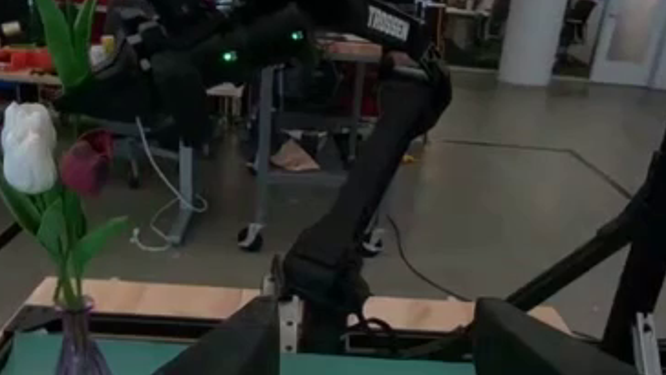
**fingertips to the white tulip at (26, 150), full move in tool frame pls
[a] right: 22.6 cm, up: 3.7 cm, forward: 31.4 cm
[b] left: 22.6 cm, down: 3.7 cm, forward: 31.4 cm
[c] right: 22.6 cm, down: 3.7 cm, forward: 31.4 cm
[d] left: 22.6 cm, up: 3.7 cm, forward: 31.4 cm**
[b] left: 22.6 cm, down: 3.7 cm, forward: 31.4 cm

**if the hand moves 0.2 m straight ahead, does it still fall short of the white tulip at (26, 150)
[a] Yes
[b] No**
[a] Yes

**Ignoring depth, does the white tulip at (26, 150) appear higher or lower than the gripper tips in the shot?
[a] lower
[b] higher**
[b] higher

